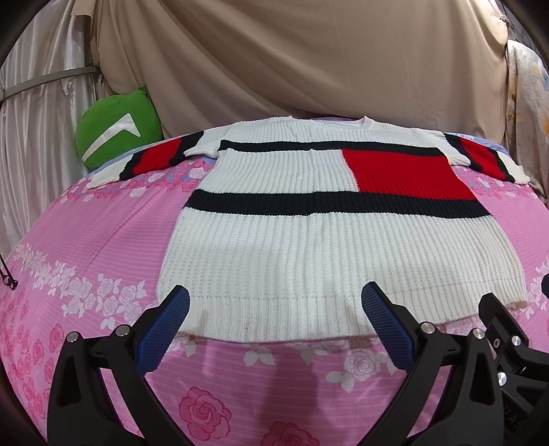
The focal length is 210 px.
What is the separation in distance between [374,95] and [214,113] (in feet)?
1.50

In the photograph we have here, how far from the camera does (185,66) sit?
0.44m

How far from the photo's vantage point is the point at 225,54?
404 millimetres

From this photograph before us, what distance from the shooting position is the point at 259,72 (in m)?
0.43

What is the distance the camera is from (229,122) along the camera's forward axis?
58.1 cm

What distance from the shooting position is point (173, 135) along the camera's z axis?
616 millimetres

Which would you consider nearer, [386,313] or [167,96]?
[386,313]

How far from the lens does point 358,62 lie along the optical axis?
14.38 inches

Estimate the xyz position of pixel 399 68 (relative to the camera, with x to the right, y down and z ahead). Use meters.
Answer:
(0.313, -0.388, 0.346)

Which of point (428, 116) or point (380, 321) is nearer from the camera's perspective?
point (380, 321)

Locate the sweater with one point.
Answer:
(292, 240)

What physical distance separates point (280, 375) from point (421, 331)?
3.69 inches

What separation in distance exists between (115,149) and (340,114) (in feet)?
2.37

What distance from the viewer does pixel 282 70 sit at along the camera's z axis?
41.6 centimetres

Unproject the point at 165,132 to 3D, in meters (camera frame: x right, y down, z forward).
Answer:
(-0.375, -0.316, 0.607)

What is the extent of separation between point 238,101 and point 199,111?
134 mm

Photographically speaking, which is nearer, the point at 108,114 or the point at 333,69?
the point at 333,69

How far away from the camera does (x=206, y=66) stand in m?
0.44
